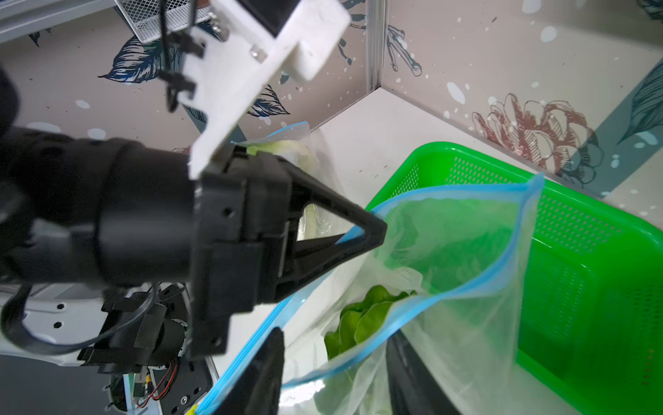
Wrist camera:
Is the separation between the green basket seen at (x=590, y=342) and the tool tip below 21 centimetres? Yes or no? No
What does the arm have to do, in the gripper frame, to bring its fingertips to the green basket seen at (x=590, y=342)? 35.9 centimetres right / 21.7 centimetres down / 15.1 centimetres forward
